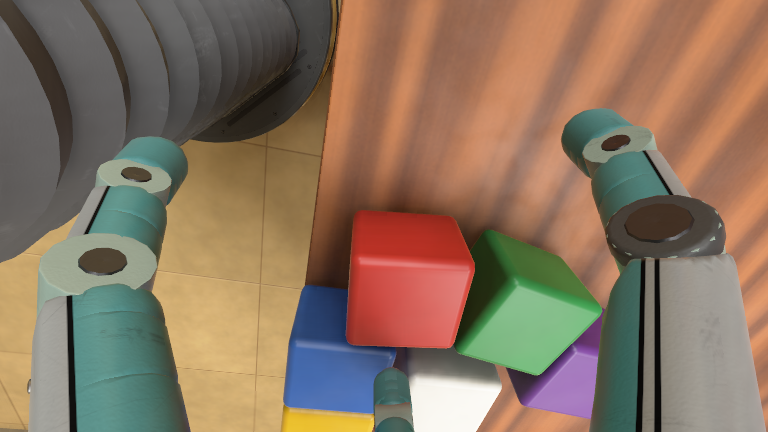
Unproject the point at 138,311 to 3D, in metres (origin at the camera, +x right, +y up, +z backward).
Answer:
(-0.044, -0.017, -0.061)

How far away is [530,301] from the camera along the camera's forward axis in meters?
0.17

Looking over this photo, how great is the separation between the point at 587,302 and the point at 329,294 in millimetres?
145

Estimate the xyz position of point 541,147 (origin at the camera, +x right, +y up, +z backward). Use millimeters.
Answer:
(85, 37, -183)

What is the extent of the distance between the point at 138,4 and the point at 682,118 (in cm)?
32.3

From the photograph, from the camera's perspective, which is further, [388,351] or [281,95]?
[281,95]

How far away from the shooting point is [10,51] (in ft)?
0.43

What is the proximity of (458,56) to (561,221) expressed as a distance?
0.12 meters

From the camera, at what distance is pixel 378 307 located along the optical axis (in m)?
0.17

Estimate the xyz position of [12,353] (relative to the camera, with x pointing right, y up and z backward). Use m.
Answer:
(-1.562, -0.578, -1.435)

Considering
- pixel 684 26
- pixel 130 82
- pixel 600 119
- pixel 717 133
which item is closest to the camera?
pixel 600 119

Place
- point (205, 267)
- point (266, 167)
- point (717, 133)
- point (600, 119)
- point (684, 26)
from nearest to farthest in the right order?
point (600, 119) < point (684, 26) < point (717, 133) < point (266, 167) < point (205, 267)

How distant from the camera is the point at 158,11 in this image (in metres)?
0.24

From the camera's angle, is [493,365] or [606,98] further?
[493,365]

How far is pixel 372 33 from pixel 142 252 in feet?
0.43

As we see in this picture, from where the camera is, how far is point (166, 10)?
0.809ft

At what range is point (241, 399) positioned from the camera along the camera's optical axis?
1.65 meters

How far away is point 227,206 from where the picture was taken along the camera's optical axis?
3.729 feet

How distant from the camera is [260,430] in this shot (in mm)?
1787

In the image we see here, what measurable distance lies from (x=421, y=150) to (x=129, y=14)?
19.6 cm

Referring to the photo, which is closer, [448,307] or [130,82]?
[448,307]

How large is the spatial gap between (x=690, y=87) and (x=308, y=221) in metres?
1.09

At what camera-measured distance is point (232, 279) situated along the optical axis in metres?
1.29
